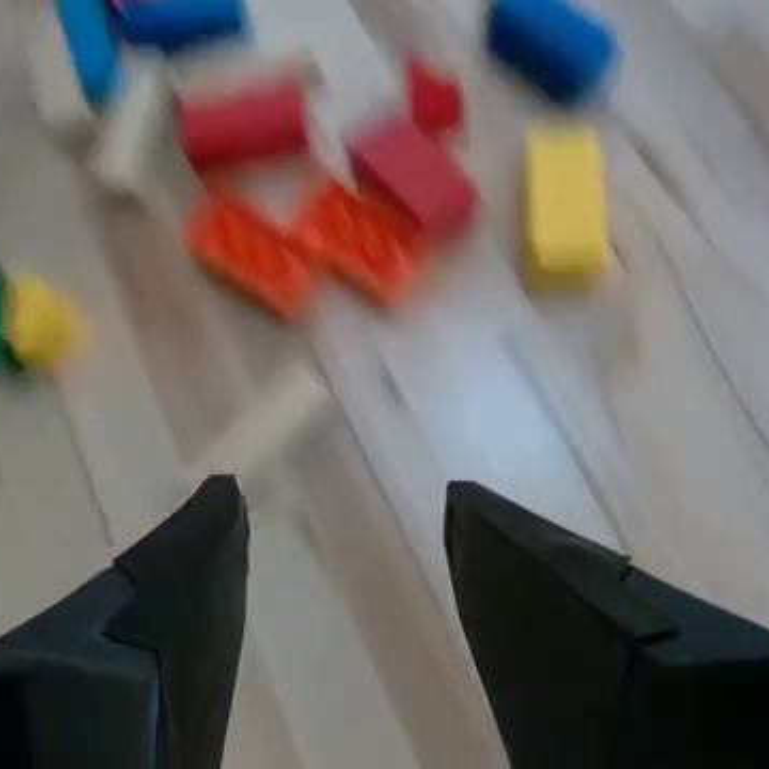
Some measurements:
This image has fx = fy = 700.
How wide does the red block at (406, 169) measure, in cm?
I'd estimate 3.3 centimeters.
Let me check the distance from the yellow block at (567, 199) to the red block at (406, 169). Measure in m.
Straight line: 0.069 meters.
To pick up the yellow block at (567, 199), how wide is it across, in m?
My estimate is 0.031 meters.
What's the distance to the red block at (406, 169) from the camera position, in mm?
The depth is 310 millimeters.
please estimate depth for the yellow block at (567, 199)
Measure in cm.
It's 29.2 centimeters away.
